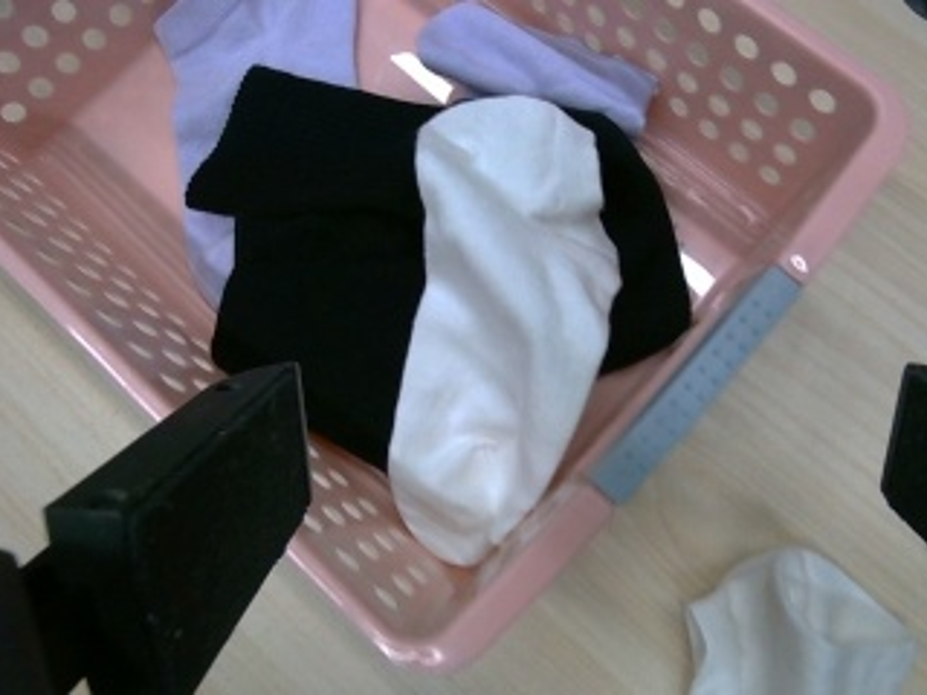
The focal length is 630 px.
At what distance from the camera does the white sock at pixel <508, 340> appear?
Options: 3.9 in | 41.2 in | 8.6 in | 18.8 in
8.6 in
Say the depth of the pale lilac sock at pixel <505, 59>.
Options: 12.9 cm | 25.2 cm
25.2 cm
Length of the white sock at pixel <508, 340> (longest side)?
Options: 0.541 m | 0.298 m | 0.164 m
0.164 m
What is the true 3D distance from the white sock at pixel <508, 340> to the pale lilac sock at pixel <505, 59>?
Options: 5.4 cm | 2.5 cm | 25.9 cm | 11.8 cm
11.8 cm
